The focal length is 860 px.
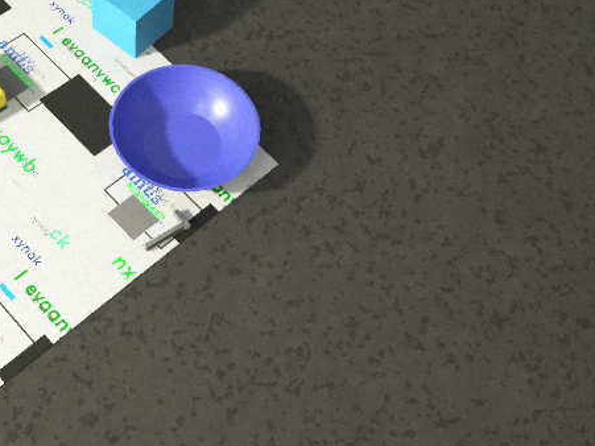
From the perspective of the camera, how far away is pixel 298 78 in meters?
0.867

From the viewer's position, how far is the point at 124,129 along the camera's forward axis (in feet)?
2.558

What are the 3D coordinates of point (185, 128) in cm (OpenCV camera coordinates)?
(-10.6, -8.9, 81.0)

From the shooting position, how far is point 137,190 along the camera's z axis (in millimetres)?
776

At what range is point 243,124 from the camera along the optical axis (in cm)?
80.2

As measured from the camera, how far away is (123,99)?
0.779m

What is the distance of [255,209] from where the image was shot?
2.595ft

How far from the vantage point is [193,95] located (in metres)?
0.817

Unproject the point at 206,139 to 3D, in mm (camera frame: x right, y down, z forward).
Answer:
(-86, -79, 809)

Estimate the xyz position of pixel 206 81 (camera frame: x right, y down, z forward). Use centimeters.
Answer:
(-8.6, -13.4, 81.1)

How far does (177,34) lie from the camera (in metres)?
0.866

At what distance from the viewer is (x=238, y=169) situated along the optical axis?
0.767 meters
